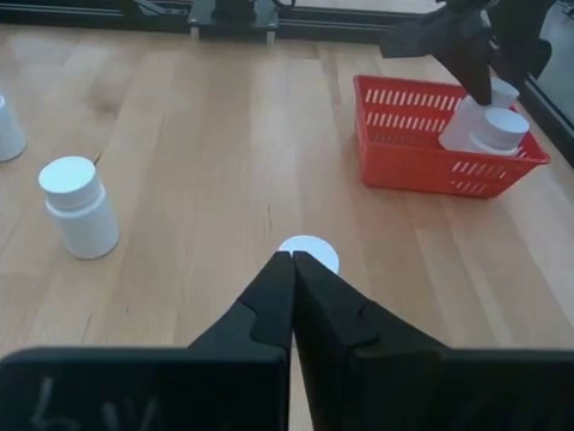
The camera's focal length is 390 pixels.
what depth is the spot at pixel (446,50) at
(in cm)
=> Somewhere near 32.9 centimeters.
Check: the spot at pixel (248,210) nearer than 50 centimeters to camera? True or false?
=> True.
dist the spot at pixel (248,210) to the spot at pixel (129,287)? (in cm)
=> The distance is about 11.9 centimeters.
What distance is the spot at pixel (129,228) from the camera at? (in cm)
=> Estimated at 31.1 centimeters.
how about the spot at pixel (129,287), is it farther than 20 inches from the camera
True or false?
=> False.
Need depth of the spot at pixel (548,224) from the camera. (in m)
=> Around 0.372 meters.
